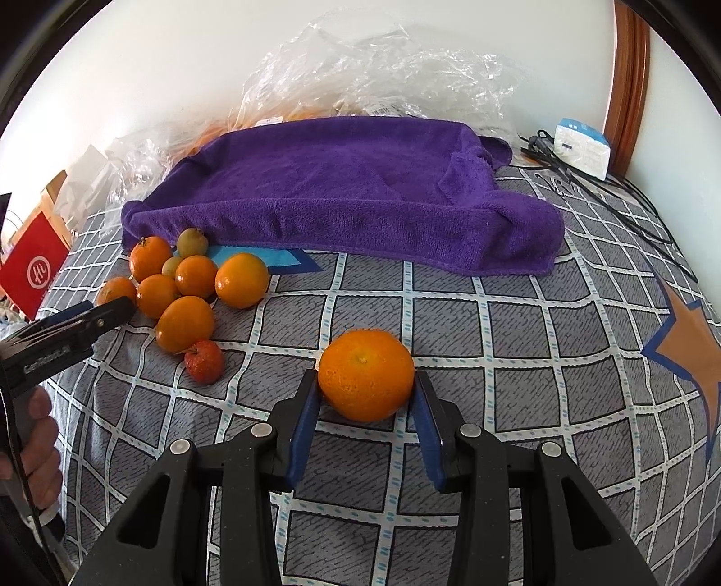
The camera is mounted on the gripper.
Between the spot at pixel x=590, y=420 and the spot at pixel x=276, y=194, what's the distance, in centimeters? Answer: Just about 29.1 centimeters.
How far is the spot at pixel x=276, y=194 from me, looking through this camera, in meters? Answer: Roughly 0.234 meters from the viewpoint.
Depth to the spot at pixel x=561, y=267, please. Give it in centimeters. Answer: The spot at pixel x=561, y=267 sits about 16.0 centimeters away.
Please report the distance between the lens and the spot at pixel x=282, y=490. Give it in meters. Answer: Close to 0.063 meters.
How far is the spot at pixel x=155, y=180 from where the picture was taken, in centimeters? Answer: About 28.9 centimeters.
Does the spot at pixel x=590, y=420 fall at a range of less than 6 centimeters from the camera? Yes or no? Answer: no
